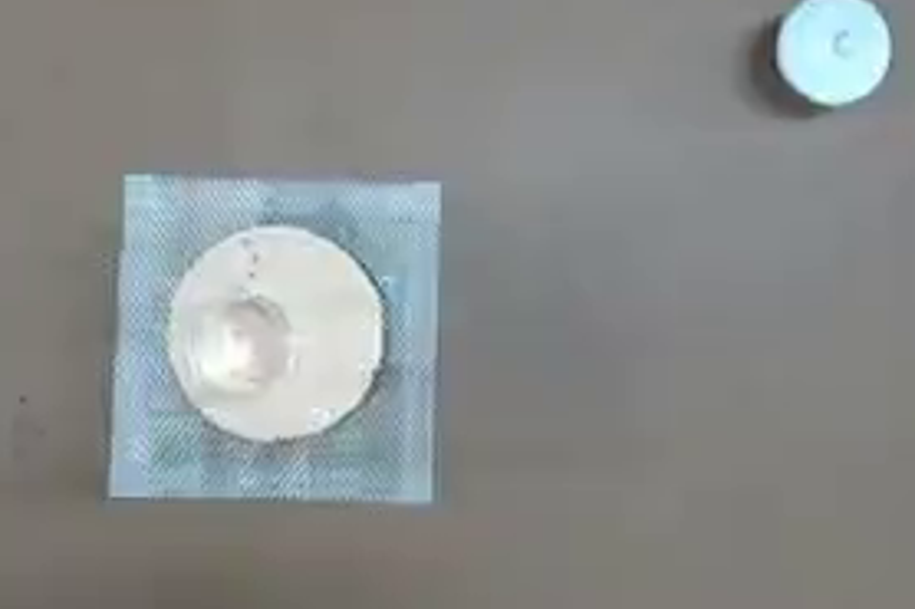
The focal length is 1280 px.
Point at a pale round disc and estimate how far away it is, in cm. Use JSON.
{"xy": [274, 317], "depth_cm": 49.0}
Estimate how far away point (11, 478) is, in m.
0.623
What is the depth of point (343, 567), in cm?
61.6
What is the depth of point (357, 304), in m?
0.492
